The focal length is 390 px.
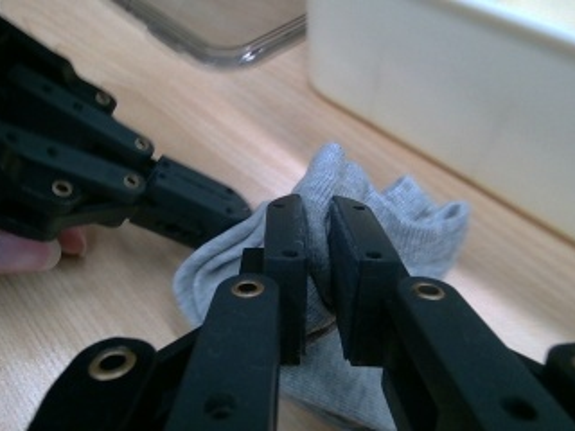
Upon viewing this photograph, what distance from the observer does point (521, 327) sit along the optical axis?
143 mm

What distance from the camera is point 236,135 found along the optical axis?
0.664 feet

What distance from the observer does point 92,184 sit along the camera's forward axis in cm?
11.7

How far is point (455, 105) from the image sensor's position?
0.159 meters

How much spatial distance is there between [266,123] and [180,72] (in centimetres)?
6.9

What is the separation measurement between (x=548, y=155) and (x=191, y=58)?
199 mm

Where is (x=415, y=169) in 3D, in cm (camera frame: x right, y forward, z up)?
(6.2, 18.8, 2.2)

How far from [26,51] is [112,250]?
79mm

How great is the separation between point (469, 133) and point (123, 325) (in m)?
0.157

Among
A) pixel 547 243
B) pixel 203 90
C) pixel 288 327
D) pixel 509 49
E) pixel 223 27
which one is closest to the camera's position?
pixel 288 327

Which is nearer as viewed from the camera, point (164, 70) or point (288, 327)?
point (288, 327)

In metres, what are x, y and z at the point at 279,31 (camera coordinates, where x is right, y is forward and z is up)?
(-0.005, 0.248, 0.117)

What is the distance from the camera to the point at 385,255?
74mm

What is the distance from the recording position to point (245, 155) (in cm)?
19.4

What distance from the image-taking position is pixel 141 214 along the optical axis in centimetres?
13.5

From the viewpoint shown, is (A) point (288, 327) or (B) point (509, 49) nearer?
(A) point (288, 327)

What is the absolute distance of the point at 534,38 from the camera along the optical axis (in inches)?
4.81
